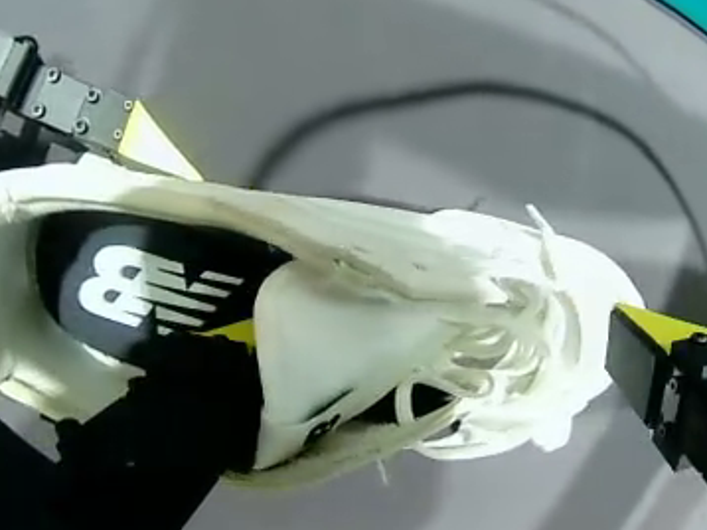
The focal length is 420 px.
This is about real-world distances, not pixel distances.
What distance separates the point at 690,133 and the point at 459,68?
22.3 centimetres

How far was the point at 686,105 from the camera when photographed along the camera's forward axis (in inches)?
9.61

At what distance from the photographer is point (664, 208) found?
241 mm

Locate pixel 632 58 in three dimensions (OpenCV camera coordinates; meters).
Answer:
(0.201, -0.145, 0.227)

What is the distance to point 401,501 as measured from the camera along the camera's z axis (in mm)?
209

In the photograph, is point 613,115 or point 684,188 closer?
point 613,115

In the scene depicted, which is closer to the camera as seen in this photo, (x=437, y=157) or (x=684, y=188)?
(x=437, y=157)

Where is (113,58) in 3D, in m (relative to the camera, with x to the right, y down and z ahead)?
(-0.122, -0.085, 0.160)

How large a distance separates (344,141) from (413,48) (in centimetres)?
6.2

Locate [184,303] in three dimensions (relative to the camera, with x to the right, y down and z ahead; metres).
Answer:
(-0.061, 0.016, 0.142)

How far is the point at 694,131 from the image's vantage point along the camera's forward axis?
0.812 ft

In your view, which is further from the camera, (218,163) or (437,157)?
(437,157)

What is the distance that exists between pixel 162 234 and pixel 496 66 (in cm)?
18.9

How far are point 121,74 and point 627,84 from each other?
0.314 meters

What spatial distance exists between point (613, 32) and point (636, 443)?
1.045ft

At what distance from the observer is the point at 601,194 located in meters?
0.225

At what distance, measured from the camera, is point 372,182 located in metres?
0.193

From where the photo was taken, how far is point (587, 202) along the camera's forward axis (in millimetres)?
223

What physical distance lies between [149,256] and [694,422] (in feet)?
0.517

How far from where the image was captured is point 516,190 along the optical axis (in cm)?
21.1

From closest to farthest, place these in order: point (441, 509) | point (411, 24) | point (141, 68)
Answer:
point (141, 68), point (411, 24), point (441, 509)

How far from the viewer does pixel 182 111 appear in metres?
0.171

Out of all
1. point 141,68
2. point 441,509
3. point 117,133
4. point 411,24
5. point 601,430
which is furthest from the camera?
point 601,430
